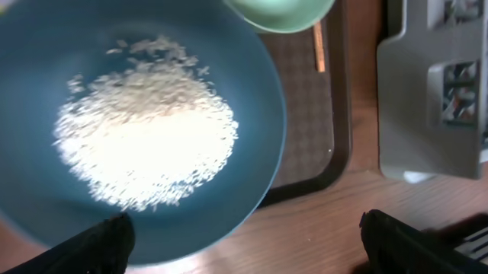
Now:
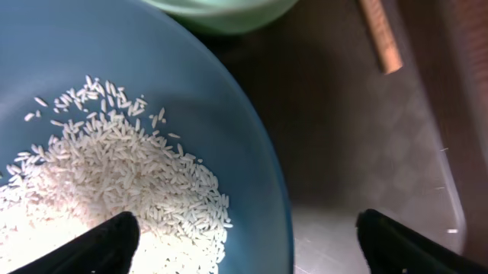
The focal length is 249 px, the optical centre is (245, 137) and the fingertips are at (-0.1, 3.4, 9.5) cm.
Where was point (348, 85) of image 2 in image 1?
[301, 73]
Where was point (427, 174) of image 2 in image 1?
[324, 123]
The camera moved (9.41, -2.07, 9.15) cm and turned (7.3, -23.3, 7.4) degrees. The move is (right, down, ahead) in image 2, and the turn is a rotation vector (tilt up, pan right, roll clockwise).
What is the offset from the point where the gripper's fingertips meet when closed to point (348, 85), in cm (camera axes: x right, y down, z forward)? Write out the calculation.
Same point in image 1: (301, 73)
Lens distortion: small
With the camera's turn undone = (301, 73) rotated by (-7.3, 23.3, -7.4) degrees = (413, 82)
Disparity in x = 413 - 348 = 65 px
Pixels from centre = 413 - 245 = 168 px
Depth = (focal length * move right - pixels from centre * move ahead) / disparity = (249 * 9.41 - 168 * 9.15) / 65 = (2343.09 - 1537.2) / 65 = 805.89 / 65 = 12.4 cm
Right of the camera = (x - centre x) * depth / focal length = (348 - 245) * 12.4 / 249 = 5.1 cm
Down from the camera = (y - centre y) * depth / focal length = (85 - 137) * 12.4 / 249 = -2.6 cm
From the fingertips = (right, down, depth) - fingertips = (5.1, -2.6, 12.4) - (-0.1, 3.4, 9.5) = (5.2, -6.0, 2.9) cm
Between the fingers? no
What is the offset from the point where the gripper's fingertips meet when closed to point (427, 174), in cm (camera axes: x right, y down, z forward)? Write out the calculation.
Same point in image 1: (324, 123)
Lens distortion: small
With the camera's turn undone = (324, 123) rotated by (-7.3, 23.3, -7.4) degrees = (459, 135)
Disparity in y = 135 - 174 = -39 px
Pixels from centre = 135 - 137 = -2 px
Depth = (focal length * move down - pixels from centre * move ahead) / disparity = (249 * (-2.07) - (-2) * 9.15) / (-39) = (-515.43 - (-18.3)) / (-39) = -497.13 / (-39) = 12.7 cm
Right of the camera = (x - centre x) * depth / focal length = (427 - 245) * 12.7 / 249 = 9.3 cm
Down from the camera = (y - centre y) * depth / focal length = (174 - 137) * 12.7 / 249 = 1.9 cm
From the fingertips = (right, down, depth) - fingertips = (9.3, 1.9, 12.7) - (-0.1, 3.4, 9.5) = (9.4, -1.5, 3.2) cm
Between the fingers? no
